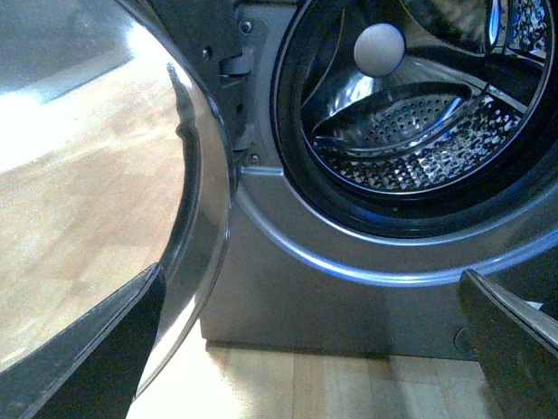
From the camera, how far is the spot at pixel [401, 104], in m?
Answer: 0.837 m
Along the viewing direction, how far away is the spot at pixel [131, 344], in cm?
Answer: 8.0 cm
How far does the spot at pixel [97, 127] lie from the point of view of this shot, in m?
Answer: 0.260 m
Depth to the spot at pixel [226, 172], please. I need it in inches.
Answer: 10.1 in
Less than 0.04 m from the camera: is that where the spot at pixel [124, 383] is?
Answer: nope
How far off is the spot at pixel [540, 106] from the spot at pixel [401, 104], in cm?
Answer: 40.9 cm
